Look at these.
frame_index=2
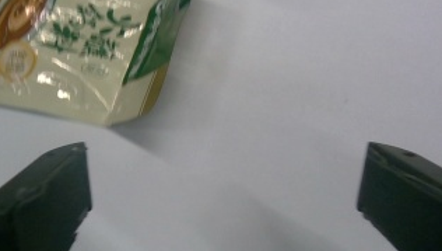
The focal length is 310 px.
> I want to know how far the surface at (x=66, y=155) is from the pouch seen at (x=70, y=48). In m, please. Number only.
0.136
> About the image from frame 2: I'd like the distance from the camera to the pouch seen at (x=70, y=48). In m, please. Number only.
0.189
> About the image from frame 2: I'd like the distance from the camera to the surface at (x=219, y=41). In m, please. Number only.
0.198
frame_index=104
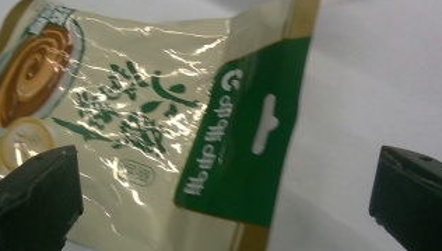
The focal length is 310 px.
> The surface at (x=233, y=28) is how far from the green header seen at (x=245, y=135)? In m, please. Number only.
0.069
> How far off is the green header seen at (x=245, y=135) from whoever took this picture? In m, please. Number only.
0.117
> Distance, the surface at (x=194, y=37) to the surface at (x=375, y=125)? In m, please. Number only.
0.097
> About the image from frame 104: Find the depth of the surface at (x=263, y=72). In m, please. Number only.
0.124
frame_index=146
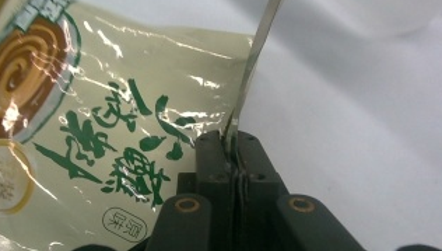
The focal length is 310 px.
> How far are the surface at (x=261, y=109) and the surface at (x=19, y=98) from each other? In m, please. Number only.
0.102
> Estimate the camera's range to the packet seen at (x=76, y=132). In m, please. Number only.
0.119
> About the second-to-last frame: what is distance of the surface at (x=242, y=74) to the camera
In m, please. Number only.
0.136
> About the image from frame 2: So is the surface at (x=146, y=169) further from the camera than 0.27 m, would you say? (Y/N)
N
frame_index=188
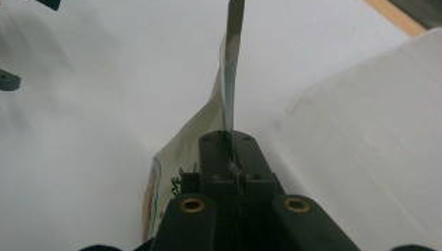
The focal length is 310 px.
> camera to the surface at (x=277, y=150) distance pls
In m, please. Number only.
0.293
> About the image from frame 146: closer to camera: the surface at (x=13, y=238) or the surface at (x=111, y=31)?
surface at (x=13, y=238)
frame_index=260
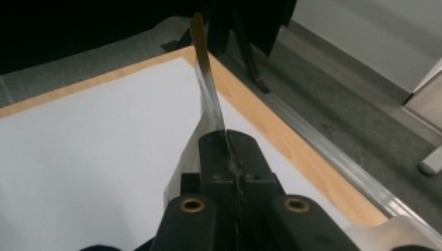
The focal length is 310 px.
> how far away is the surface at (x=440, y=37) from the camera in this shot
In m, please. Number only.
1.399
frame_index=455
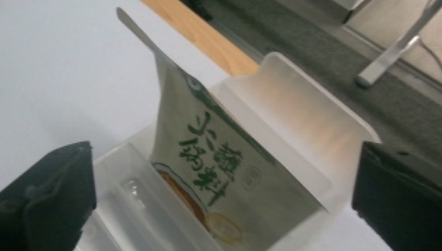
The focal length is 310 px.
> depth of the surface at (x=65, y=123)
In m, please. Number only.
0.296
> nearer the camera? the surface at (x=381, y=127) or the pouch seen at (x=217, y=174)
pouch seen at (x=217, y=174)
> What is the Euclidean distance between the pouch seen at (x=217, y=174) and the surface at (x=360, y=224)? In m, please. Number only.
0.189
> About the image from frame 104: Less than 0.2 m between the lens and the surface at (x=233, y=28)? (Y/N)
Y
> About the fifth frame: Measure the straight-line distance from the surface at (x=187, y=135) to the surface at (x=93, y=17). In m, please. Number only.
1.256
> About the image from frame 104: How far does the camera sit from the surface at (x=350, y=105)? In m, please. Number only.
0.149
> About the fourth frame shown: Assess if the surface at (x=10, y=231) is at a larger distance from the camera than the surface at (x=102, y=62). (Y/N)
N
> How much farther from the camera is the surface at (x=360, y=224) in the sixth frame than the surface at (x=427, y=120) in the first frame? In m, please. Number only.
0.138
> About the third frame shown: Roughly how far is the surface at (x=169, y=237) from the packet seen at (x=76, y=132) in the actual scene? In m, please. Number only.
0.080
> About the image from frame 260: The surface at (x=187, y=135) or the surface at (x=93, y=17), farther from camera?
surface at (x=93, y=17)
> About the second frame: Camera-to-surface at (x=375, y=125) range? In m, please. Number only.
0.144
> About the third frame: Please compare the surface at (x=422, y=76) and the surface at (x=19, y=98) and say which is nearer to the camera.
surface at (x=19, y=98)
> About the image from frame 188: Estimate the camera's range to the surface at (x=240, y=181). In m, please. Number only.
0.083
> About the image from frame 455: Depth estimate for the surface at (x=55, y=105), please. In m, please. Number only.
0.305
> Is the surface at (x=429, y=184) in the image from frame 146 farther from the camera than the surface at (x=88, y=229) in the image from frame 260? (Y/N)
N
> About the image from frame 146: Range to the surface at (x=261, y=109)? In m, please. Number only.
0.140
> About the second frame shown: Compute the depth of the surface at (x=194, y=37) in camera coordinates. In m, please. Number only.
0.159
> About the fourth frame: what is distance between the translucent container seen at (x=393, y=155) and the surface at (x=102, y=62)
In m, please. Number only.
0.311
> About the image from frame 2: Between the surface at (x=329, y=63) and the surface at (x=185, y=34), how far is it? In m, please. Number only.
0.092
